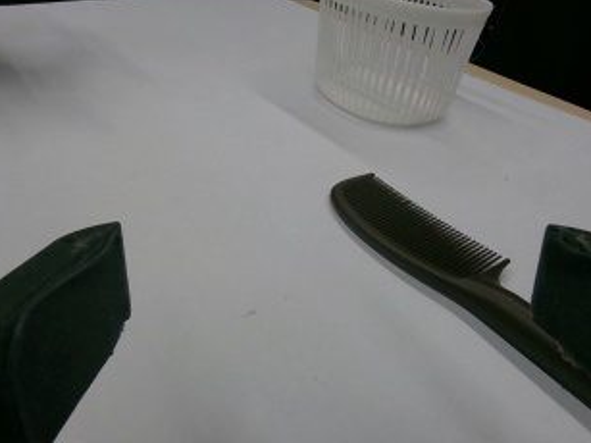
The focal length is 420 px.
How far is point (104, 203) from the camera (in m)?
0.241
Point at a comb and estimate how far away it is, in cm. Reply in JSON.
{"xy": [412, 237], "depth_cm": 23.2}
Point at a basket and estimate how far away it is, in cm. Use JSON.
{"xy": [401, 26], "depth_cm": 29.2}
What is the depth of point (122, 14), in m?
0.516
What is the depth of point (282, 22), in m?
0.551
